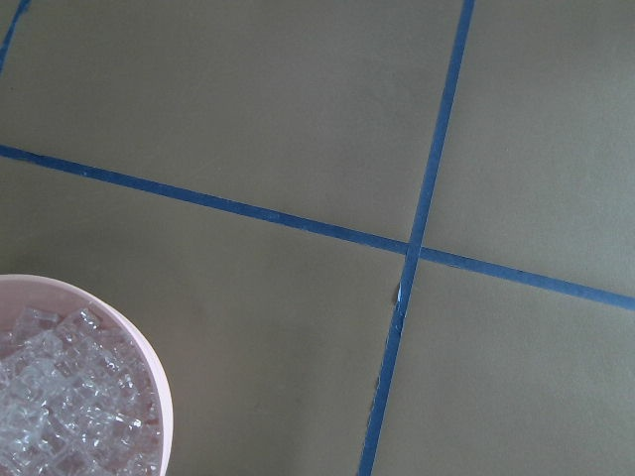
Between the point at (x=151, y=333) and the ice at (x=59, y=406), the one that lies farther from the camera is the point at (x=151, y=333).
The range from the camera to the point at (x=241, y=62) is 0.41 meters.
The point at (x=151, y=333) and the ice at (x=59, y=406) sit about 0.08 meters from each other.
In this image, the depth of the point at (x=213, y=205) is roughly 0.39 meters.
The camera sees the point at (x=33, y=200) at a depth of 0.39 meters.
